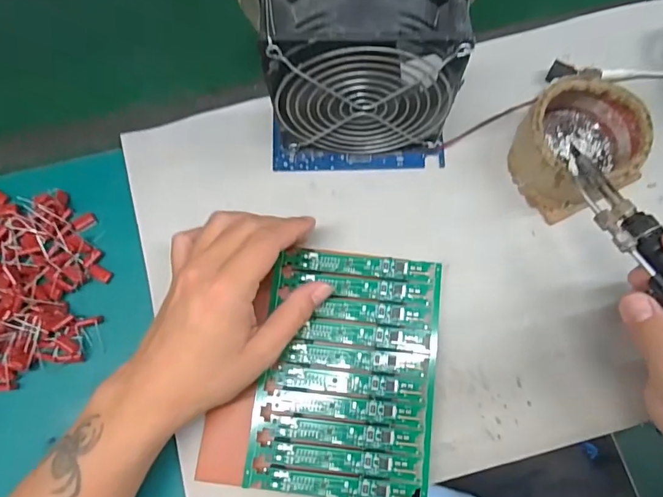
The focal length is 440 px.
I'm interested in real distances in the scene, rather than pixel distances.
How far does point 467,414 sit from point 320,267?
0.486 feet

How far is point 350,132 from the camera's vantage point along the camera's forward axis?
329 mm

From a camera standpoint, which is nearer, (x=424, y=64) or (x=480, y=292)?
(x=424, y=64)

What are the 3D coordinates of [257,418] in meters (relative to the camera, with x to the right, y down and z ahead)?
(-0.050, 0.117, 0.296)

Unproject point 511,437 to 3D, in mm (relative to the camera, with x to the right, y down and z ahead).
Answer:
(126, 133, 296)

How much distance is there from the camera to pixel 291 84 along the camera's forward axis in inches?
11.06

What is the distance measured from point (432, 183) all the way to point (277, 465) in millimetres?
238

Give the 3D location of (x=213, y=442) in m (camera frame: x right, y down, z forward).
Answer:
(-0.082, 0.136, 0.303)

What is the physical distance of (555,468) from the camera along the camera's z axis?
0.446 metres

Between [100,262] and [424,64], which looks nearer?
[424,64]

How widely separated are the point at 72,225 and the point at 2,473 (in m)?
0.179

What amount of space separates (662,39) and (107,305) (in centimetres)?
49.2

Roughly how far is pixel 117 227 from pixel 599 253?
1.201ft

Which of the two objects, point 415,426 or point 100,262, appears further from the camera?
point 100,262

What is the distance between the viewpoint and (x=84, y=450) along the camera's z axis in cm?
24.9

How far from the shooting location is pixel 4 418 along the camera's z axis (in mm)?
308

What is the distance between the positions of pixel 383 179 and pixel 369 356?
0.462 feet

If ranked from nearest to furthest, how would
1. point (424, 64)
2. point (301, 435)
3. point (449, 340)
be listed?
point (424, 64)
point (301, 435)
point (449, 340)

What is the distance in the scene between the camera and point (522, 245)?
13.24 inches

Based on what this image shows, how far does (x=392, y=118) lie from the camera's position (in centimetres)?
31.1

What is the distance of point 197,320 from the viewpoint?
257 mm

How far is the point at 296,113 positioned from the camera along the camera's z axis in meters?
0.306

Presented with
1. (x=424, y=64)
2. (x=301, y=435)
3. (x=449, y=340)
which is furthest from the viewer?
(x=449, y=340)
